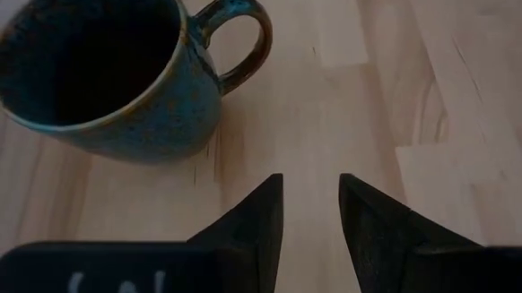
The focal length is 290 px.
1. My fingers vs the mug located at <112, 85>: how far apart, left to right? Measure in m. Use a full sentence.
The left-right offset of the mug located at <112, 85> with respect to the end effector is 0.125 m left.
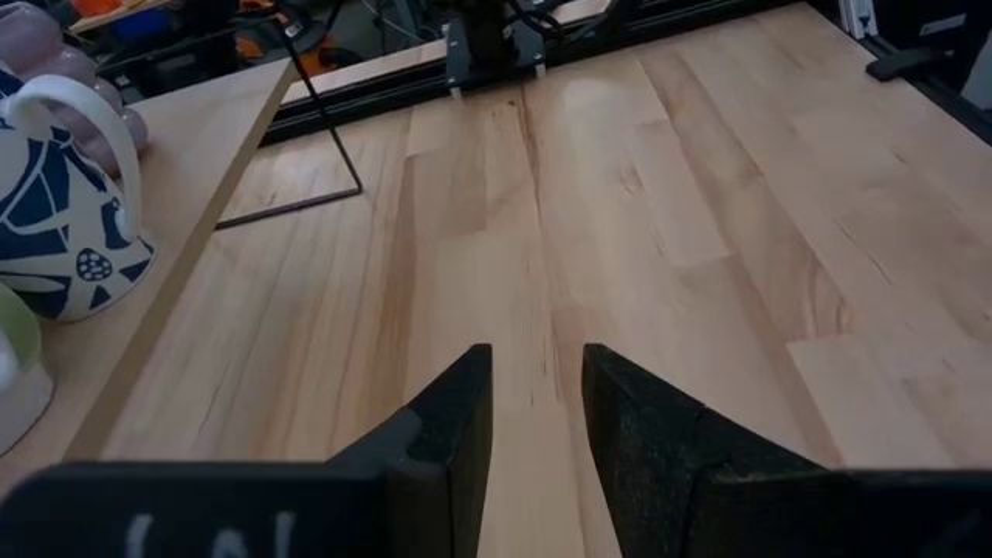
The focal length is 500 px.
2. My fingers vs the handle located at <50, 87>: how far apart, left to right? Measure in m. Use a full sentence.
The left-right offset of the handle located at <50, 87> with respect to the end effector is 0.196 m left.
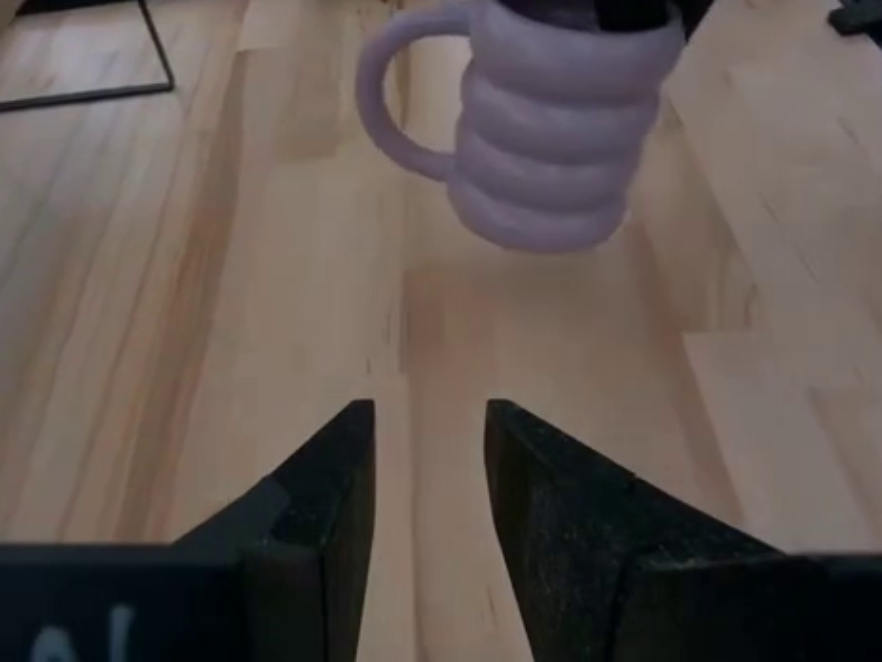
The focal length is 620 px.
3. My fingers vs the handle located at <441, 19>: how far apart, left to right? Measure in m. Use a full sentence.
The left-right offset of the handle located at <441, 19> with respect to the end effector is 0.012 m right.
